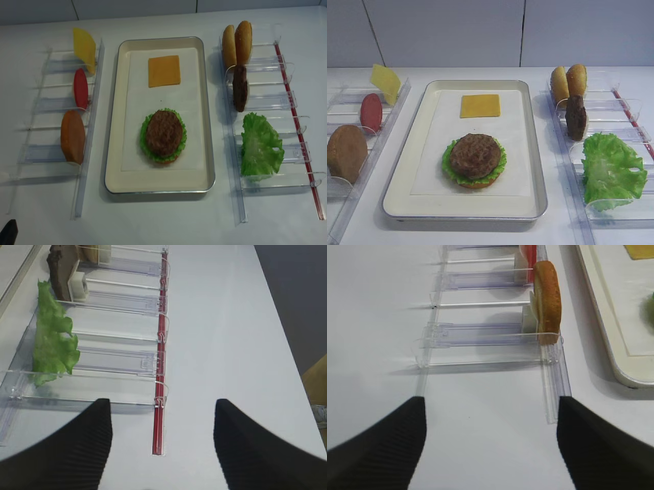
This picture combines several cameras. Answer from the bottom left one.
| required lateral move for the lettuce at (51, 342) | left |
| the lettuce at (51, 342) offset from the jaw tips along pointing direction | 5.8 in |
